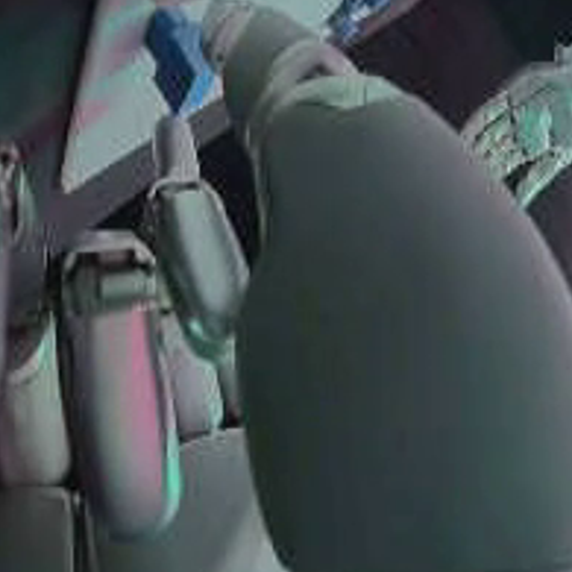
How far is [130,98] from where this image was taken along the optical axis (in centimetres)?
15.1

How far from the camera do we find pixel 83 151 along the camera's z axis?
15.6cm

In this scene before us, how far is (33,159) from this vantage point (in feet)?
0.446

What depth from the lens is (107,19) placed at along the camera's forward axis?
96 millimetres

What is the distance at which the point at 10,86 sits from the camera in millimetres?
94

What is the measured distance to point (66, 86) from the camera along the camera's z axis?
11.7 cm

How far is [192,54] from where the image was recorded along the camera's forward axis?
109mm
